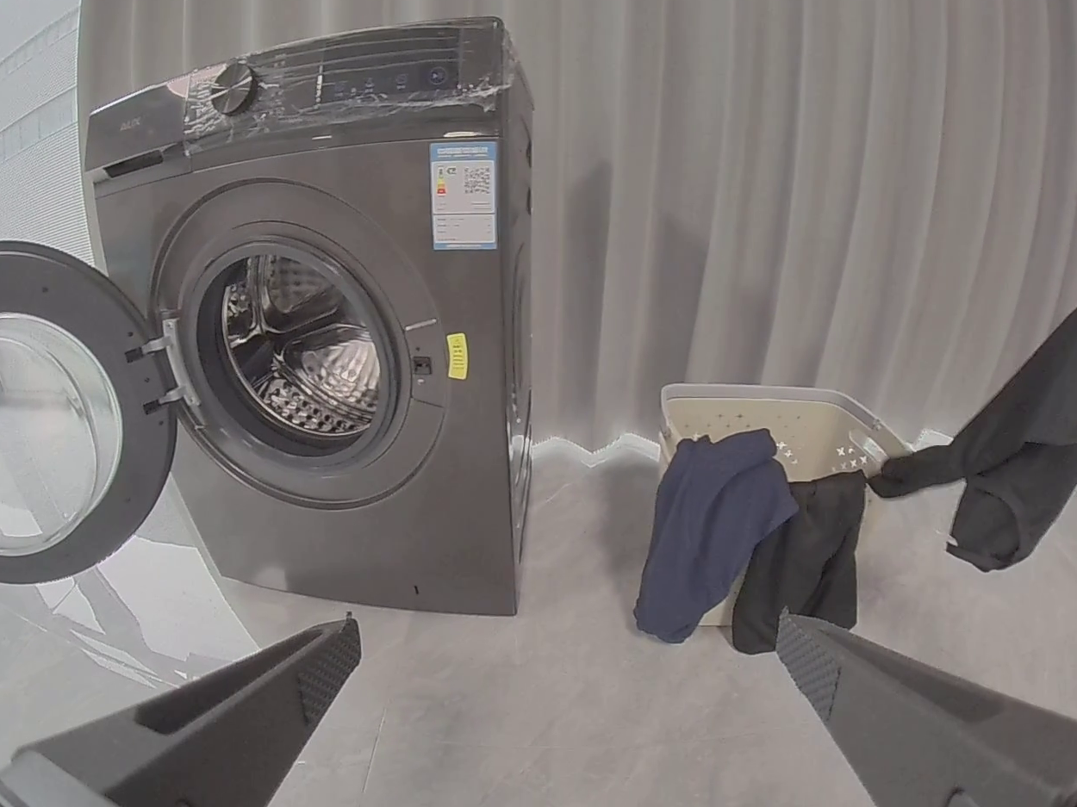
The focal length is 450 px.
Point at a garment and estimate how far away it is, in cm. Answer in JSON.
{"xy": [724, 494], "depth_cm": 51.8}
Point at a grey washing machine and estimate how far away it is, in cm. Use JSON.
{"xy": [310, 297], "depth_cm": 77.4}
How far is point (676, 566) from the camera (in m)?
0.55
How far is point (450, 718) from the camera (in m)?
0.56
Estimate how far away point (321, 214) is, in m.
0.44
